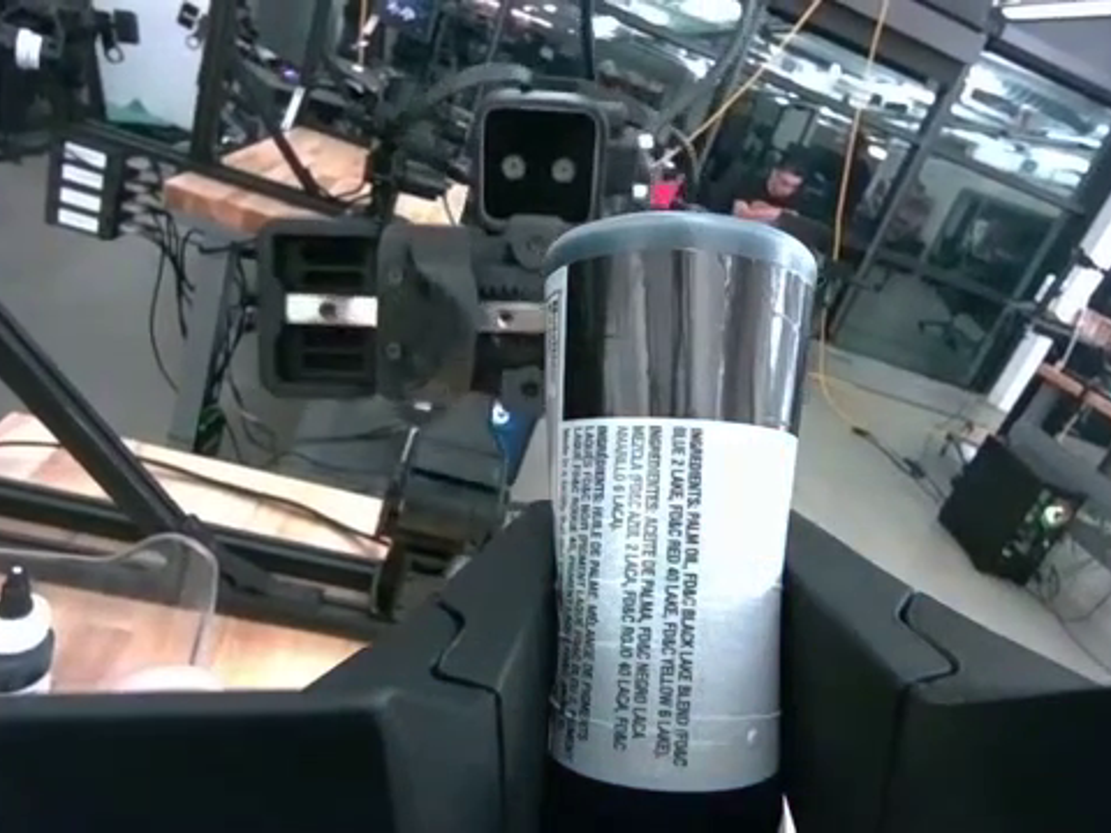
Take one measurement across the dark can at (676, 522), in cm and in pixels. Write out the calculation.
Real span ≈ 2.6 cm
Edge pixels: (552, 520), (788, 524)
Apparent span = √((788 − 552)² + (524 − 520)²) = 236 px
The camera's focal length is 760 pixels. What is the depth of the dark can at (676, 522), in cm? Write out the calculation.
Depth = focal length × real span ÷ apparent span = 760 × 2.6 ÷ 236 = 8.4 cm
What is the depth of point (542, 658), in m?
0.079
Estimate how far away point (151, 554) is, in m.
0.509
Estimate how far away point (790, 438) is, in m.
0.085
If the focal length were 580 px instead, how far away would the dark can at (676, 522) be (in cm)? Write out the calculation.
Depth = focal length × real span ÷ apparent span = 580 × 2.6 ÷ 236 = 6.4 cm
